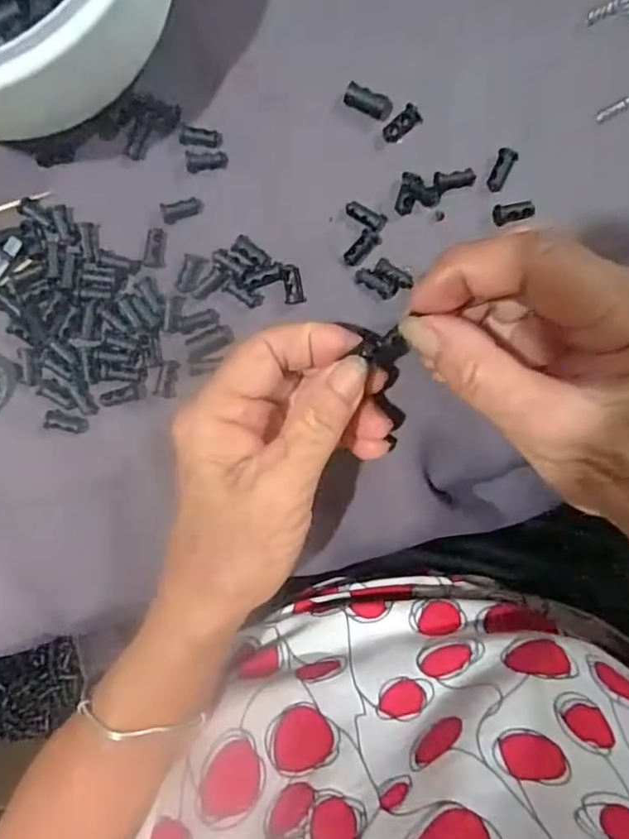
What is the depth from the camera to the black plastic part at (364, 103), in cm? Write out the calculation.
Edges: (345, 91), (391, 112)
Physical size across the line of sight: about 2.2 cm
Size in the image = sqrt((391 - 345)^2 + (112 - 91)^2) = 51 px
Focal length: about 580 px
Depth = focal length * physical size / size in the image = 580 * 2.2 / 51 = 25.0 cm
